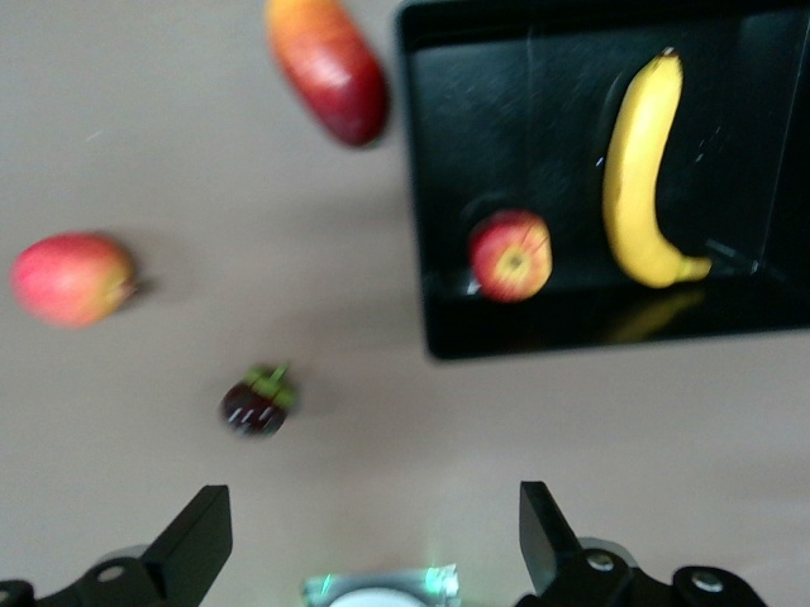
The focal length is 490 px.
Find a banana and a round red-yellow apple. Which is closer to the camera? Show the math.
Banana: at (648, 258), depth ≈ 41.3 cm
Round red-yellow apple: at (510, 243), depth ≈ 37.5 cm
Compare the depths: 37.5 < 41.3
Answer: round red-yellow apple
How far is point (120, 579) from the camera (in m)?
0.101
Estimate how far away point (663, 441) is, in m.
0.528
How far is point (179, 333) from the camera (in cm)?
47.5
